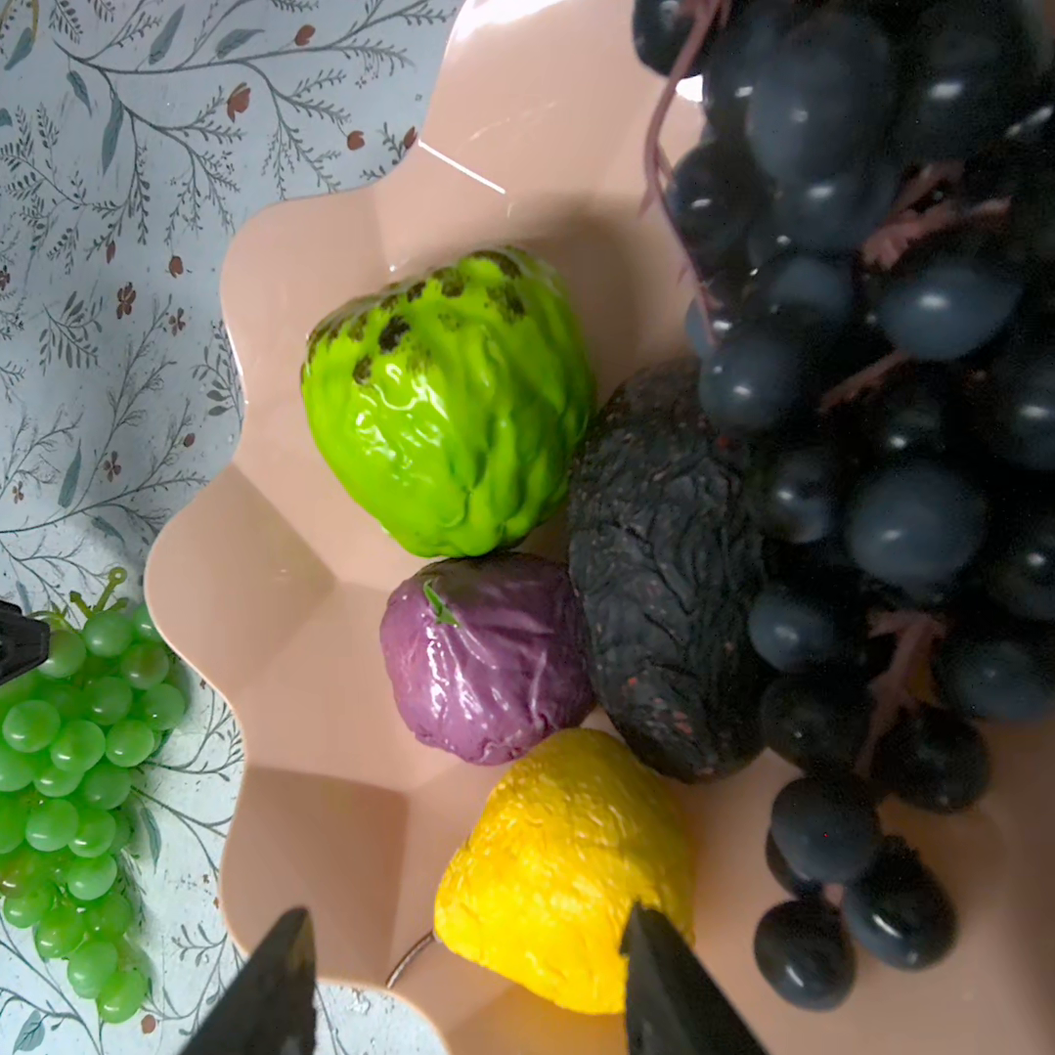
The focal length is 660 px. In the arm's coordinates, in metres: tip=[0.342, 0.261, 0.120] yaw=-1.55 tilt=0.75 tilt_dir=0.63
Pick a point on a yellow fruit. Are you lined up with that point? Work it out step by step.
Yellow fruit: pixel (555, 864)
Where the gripper would land if lowered vertically: (576, 876)
Offset right in the image: about -0.005 m
Offset up in the image: about 0.002 m
Image right, in the arm's axes = (cos(yaw), sin(yaw)) = (cos(-1.55), sin(-1.55)) = (0.021, -1.000)
Image up, in the arm's axes = (-sin(yaw), cos(yaw)) = (1.000, 0.021)
Move = offset right * image right + offset up * image up = -0.005 * (0.021, -1.000) + 0.002 * (1.000, 0.021) = (0.002, 0.005) m
New position = tip + move = (0.342, 0.261) + (0.002, 0.005) = (0.344, 0.266) m
Distance to move = sqrt(0.002^2 + 0.005^2) = 0.005 m
Lined up (within 0.02 m)? 0.005 < 0.02, so yes
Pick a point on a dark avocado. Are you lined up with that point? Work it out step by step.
Dark avocado: pixel (655, 569)
Where the gripper would land if lowered vertically: (576, 876)
Offset right in the image: about 0.014 m
Offset up in the image: about 0.057 m
Image right, in the arm's axes = (cos(yaw), sin(yaw)) = (cos(-1.55), sin(-1.55)) = (0.021, -1.000)
Image up, in the arm's axes = (-sin(yaw), cos(yaw)) = (1.000, 0.021)
Move = offset right * image right + offset up * image up = 0.014 * (0.021, -1.000) + 0.057 * (1.000, 0.021) = (0.057, -0.013) m
New position = tip + move = (0.342, 0.261) + (0.057, -0.013) = (0.399, 0.248) m
Distance to move = sqrt(0.057^2 + (-0.013)^2) = 0.058 m
Lined up (within 0.02 m)? 0.058 >= 0.02, so no
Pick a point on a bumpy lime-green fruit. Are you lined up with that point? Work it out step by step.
Bumpy lime-green fruit: pixel (449, 408)
Where the gripper would land if lowered vertically: (576, 876)
Offset right in the image: about -0.024 m
Offset up in the image: about 0.090 m
Image right, in the arm's axes = (cos(yaw), sin(yaw)) = (cos(-1.55), sin(-1.55)) = (0.021, -1.000)
Image up, in the arm's axes = (-sin(yaw), cos(yaw)) = (1.000, 0.021)
Move = offset right * image right + offset up * image up = -0.024 * (0.021, -1.000) + 0.090 * (1.000, 0.021) = (0.089, 0.026) m
New position = tip + move = (0.342, 0.261) + (0.089, 0.026) = (0.431, 0.287) m
Distance to move = sqrt(0.089^2 + 0.026^2) = 0.093 m
Lined up (within 0.02 m)? 0.093 >= 0.02, so no
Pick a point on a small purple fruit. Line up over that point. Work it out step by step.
Small purple fruit: pixel (483, 661)
Where the gripper would land if lowered vertically: (576, 876)
Offset right in the image: about -0.026 m
Offset up in the image: about 0.040 m
Image right, in the arm's axes = (cos(yaw), sin(yaw)) = (cos(-1.55), sin(-1.55)) = (0.021, -1.000)
Image up, in the arm's axes = (-sin(yaw), cos(yaw)) = (1.000, 0.021)
Move = offset right * image right + offset up * image up = -0.026 * (0.021, -1.000) + 0.040 * (1.000, 0.021) = (0.039, 0.027) m
New position = tip + move = (0.342, 0.261) + (0.039, 0.027) = (0.381, 0.288) m
Distance to move = sqrt(0.039^2 + 0.027^2) = 0.047 m
Lined up already (within 0.02 m)? 0.047 >= 0.02, so no
